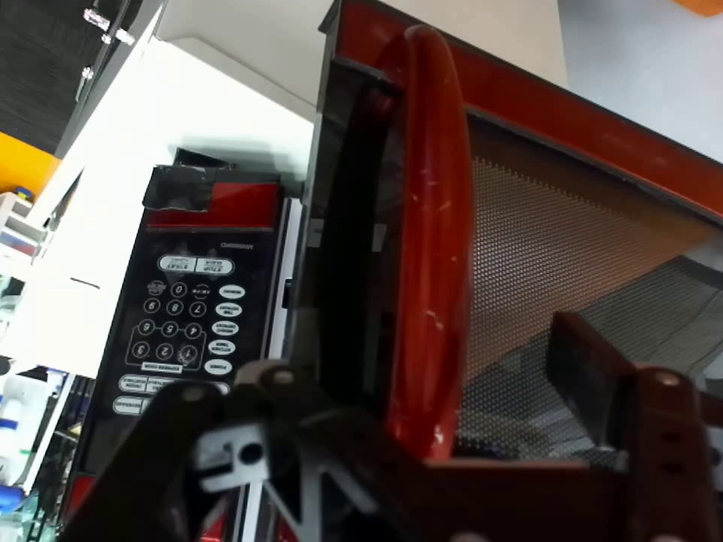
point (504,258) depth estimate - 0.25 m.
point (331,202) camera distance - 0.21 m.
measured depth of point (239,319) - 0.34 m.
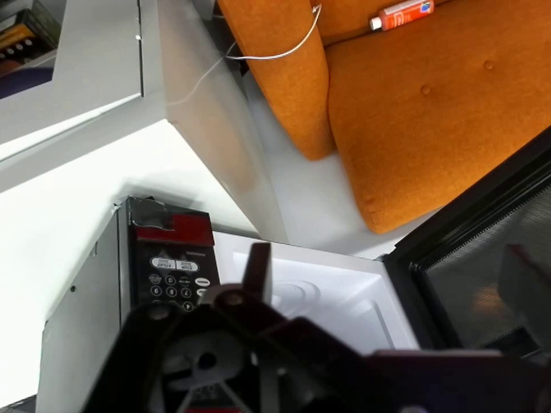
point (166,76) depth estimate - 0.48 m.
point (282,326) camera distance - 0.10 m.
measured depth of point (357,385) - 0.08 m.
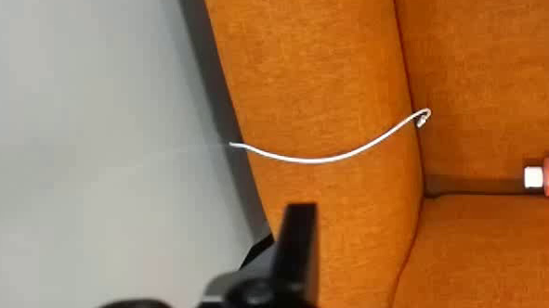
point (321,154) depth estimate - 0.88 m.
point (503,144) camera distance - 0.94 m.
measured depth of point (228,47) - 0.85 m.
